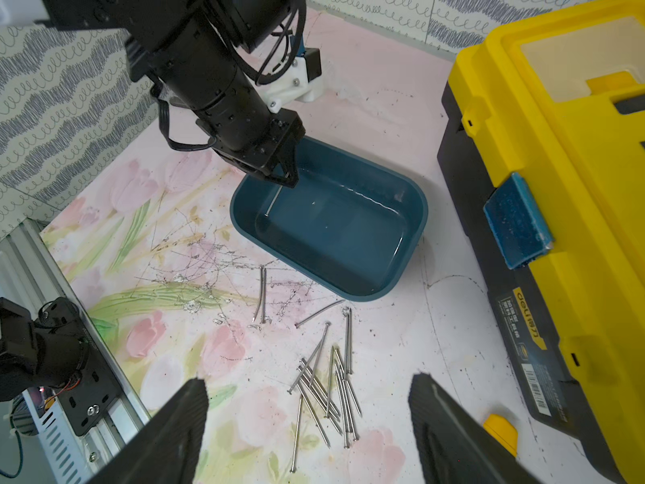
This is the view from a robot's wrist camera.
Query: Which of these is closer to the viewer: pixel [391, 105] or pixel [627, 235]? Answer in JSON.
Result: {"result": "pixel [627, 235]"}
Query: Which of these is closer to the viewer: pixel [433, 405] or pixel [608, 32]? Answer in JSON.
Result: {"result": "pixel [433, 405]"}
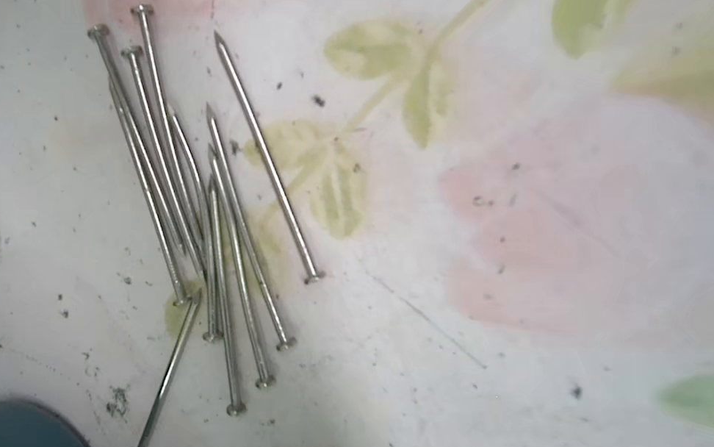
Query: Which of these is closer to the viewer: pixel [621, 68] or pixel [59, 218]? Answer in JSON.
Result: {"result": "pixel [621, 68]"}
